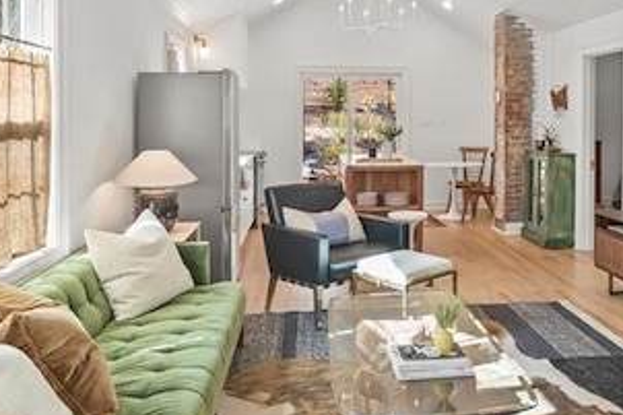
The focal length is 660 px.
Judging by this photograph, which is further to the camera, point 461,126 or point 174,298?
point 461,126

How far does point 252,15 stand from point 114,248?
19.1 ft

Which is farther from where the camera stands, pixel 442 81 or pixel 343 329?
pixel 442 81

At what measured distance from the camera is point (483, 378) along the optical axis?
2400 millimetres

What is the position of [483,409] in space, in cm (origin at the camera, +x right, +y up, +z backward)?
(56, -64, -214)

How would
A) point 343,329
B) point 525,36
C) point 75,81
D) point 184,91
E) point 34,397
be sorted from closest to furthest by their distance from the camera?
point 34,397 < point 343,329 < point 75,81 < point 184,91 < point 525,36

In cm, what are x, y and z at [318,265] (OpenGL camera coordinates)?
(6, -35, -422)

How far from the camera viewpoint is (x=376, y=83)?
9263mm

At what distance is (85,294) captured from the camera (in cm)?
306

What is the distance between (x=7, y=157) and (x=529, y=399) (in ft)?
8.02

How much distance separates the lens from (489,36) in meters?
8.21

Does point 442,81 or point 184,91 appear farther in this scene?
point 442,81

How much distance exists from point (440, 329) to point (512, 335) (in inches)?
66.8

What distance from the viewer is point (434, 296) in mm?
3467

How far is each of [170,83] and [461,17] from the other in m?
4.95

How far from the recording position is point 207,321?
306 cm

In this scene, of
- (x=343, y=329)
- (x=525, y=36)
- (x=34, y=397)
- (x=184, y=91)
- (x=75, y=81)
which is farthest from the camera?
(x=525, y=36)

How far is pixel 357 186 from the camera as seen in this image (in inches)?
283

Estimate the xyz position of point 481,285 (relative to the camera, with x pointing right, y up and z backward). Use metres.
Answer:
(1.38, -0.62, -5.23)

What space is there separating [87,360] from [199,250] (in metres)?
1.59

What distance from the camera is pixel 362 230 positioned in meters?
4.93

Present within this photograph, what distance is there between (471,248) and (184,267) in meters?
3.83

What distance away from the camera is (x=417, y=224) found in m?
5.41
